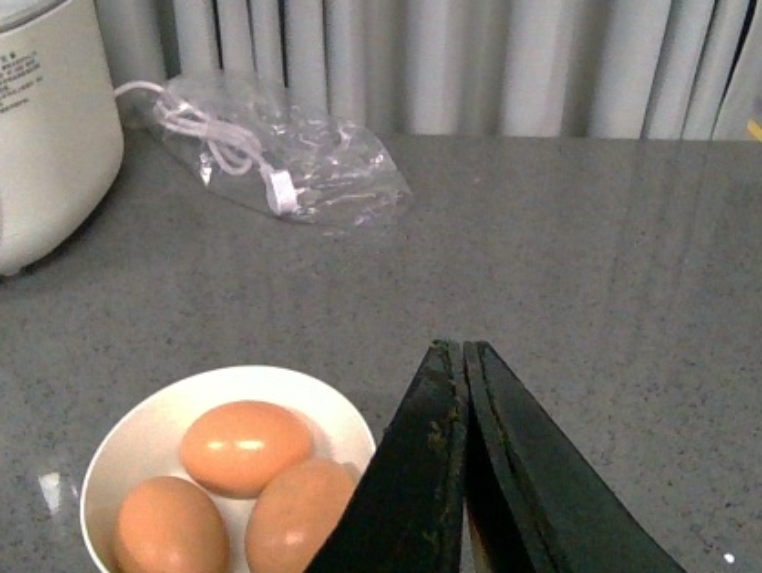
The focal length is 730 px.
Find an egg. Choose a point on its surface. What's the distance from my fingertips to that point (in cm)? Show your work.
Where the fingertips would meet: at (441, 361), depth ≈ 10.0 cm
Egg: at (170, 544), depth ≈ 27.6 cm
Forward = object depth - fingertip depth = 27.6 - 10.0 = 17.6 cm
Right of the fingertips ≈ -9.0 cm
Down from the fingertips ≈ 11.0 cm
Distance = √(forward² + right² + down²) = √(17.6² + (-9.0)² + 11.0²) = 22.6 cm
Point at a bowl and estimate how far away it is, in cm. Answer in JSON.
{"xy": [141, 446], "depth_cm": 32.1}
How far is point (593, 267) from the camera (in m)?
0.51
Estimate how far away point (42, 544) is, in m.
0.32
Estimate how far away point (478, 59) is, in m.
0.68
